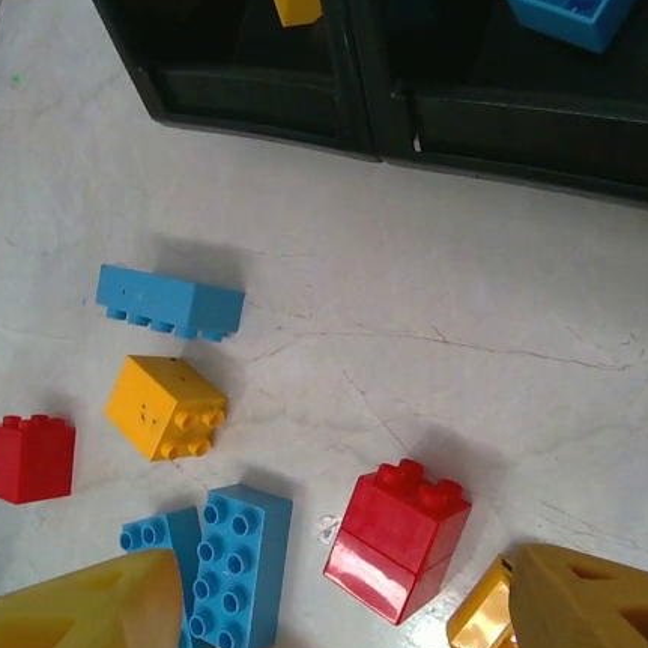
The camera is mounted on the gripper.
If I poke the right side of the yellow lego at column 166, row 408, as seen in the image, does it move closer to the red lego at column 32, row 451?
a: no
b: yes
b: yes
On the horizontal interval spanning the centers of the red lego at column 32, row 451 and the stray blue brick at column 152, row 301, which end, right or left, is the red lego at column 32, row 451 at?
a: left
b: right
a: left
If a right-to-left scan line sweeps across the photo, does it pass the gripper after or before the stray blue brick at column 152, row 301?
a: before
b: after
a: before
